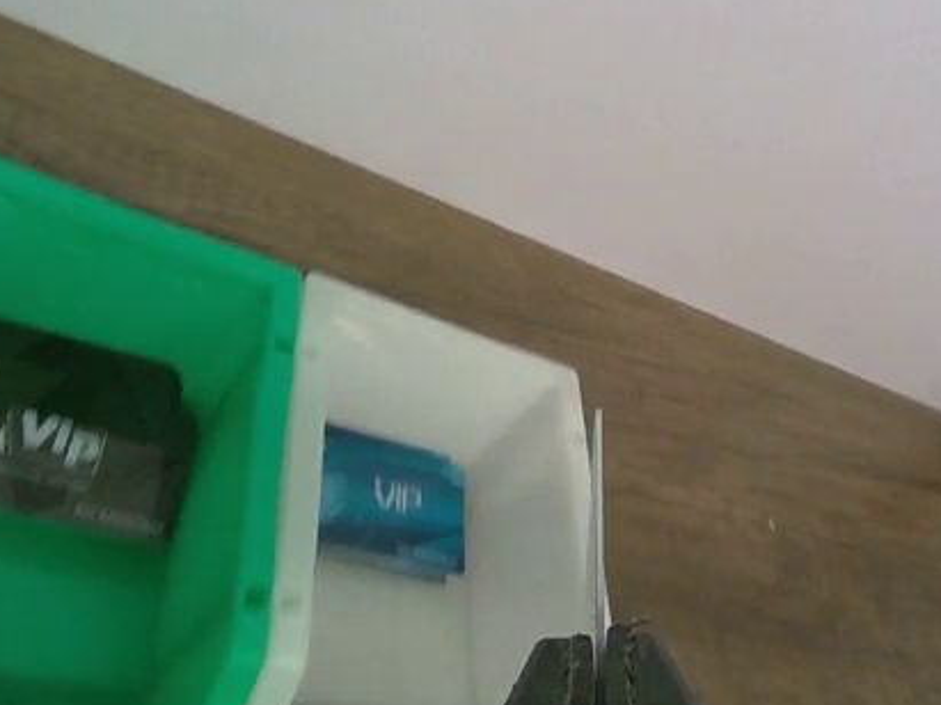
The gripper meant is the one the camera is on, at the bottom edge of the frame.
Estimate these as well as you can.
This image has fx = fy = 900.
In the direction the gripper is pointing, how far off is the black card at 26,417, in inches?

7.2 inches.

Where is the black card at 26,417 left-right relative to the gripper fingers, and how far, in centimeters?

Left by 18.6 centimeters.

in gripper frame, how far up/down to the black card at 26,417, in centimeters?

Down by 6.7 centimeters.

